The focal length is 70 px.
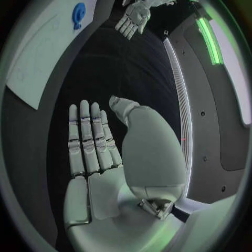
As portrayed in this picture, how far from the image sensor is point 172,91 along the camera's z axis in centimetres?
126.2

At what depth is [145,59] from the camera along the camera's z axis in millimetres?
953

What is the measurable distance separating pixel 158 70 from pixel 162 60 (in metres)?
0.536

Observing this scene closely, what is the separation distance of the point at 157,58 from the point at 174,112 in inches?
38.58

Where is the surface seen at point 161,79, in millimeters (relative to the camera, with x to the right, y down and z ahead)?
(712, -704, 1113)

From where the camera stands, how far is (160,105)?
980 mm

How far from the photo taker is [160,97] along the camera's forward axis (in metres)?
1.008

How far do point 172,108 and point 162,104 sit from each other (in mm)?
351

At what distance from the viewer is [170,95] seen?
1182mm

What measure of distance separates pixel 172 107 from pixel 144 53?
3.182 ft

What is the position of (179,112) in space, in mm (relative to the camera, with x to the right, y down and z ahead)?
(1279, -240, 1321)

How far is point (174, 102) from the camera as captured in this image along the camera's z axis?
124.2 cm

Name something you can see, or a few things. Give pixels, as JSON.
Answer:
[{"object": "gear", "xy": [79, 12]}]

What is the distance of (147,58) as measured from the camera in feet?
3.248

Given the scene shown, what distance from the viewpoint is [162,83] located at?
110.6 cm
